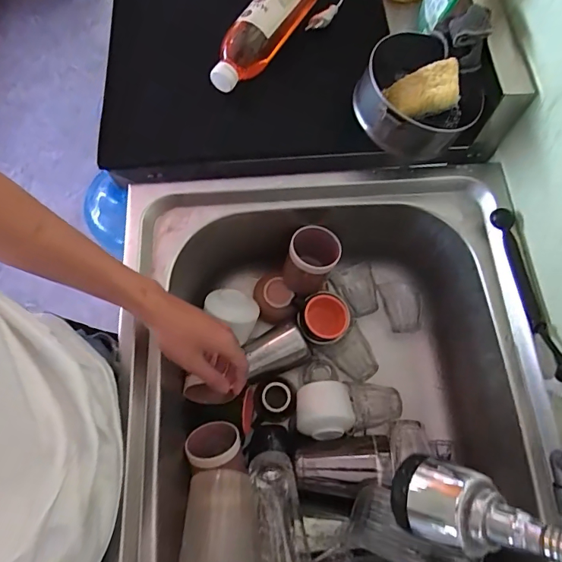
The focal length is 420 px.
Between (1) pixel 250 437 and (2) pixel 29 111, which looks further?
(2) pixel 29 111

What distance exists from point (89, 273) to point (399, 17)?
2.026 feet

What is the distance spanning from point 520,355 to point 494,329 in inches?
1.68

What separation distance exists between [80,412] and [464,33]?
0.54 meters

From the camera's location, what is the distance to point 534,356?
1.554ft

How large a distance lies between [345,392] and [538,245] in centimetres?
30.4

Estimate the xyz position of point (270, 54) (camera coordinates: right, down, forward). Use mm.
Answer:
(-13, -284, 533)

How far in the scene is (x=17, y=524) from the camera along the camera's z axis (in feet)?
0.82

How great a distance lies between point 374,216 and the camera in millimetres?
578

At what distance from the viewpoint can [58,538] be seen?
28.2cm

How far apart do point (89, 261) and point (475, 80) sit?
19.13 inches

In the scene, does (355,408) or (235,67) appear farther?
(355,408)

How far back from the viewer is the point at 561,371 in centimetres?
42.9

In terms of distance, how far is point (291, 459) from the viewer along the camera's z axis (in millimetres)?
554

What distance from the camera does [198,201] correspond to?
0.55m

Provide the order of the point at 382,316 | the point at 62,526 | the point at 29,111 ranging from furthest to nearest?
the point at 29,111, the point at 382,316, the point at 62,526

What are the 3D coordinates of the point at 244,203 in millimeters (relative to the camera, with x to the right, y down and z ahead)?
(-47, -101, 552)

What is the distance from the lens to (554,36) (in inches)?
17.58

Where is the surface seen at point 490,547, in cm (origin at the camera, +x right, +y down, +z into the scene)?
(10.9, 13.9, 22.1)

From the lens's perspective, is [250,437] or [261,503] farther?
[250,437]

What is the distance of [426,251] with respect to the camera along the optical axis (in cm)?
61.8

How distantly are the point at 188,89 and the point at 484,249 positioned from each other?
465 millimetres

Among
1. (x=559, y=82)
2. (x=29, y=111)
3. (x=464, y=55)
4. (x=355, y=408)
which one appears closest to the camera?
(x=559, y=82)
